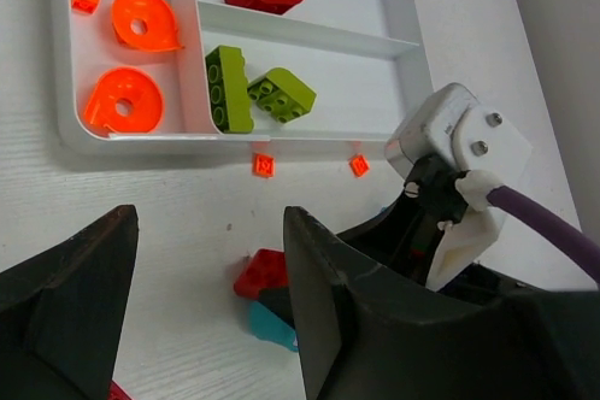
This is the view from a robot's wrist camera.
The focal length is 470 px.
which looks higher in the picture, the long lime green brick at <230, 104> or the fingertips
In the picture, the long lime green brick at <230, 104> appears higher than the fingertips.
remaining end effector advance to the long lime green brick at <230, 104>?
Something like 0.156 metres.
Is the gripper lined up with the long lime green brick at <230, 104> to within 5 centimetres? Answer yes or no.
No.
